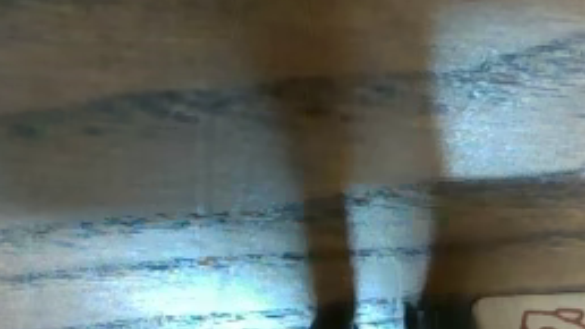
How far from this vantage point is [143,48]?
7.3 centimetres

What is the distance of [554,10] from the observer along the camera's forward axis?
69mm

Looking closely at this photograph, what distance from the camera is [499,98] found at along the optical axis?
7.5 centimetres

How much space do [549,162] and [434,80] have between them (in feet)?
0.057

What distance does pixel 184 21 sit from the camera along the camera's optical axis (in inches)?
2.79

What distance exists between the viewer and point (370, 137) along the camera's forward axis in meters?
0.079

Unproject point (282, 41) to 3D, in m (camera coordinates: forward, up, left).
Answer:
(0.072, 0.012, 0.001)

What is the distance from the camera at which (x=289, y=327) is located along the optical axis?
97mm

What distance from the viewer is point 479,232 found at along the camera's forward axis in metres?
0.087

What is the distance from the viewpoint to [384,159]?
0.080 m

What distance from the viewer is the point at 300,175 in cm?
8.2

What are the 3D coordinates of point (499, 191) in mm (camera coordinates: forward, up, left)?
(83, -3, -24)

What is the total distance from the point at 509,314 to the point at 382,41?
1.61 inches

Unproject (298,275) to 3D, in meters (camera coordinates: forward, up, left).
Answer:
(0.092, -0.013, -0.001)

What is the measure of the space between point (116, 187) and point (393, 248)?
32 millimetres

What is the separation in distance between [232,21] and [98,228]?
3.1cm
